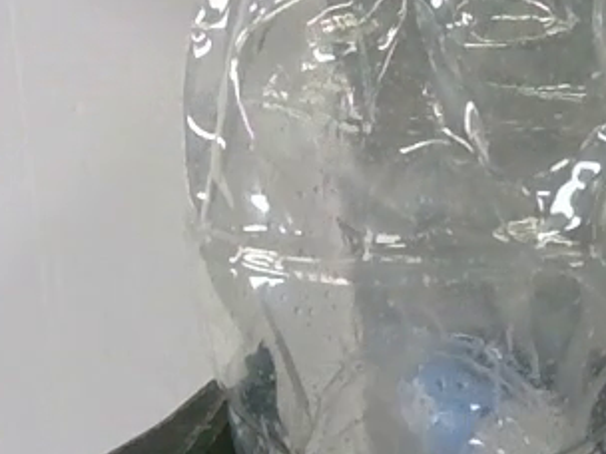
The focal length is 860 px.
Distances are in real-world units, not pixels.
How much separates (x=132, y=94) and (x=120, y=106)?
1.3 cm

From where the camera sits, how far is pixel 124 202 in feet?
2.310

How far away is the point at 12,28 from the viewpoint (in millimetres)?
682

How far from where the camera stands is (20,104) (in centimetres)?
68.6

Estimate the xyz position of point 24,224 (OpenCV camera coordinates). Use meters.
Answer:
(-0.204, -0.001, 0.690)

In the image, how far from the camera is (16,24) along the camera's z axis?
68.2 cm

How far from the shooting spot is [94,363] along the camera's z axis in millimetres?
706

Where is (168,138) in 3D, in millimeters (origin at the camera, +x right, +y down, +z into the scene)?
(-102, -69, 708)

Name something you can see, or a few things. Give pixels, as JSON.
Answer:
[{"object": "bottle", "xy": [427, 156]}]

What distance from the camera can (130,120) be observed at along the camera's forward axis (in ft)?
2.300

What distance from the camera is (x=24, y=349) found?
69.5 cm

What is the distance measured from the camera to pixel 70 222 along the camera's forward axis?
0.697m
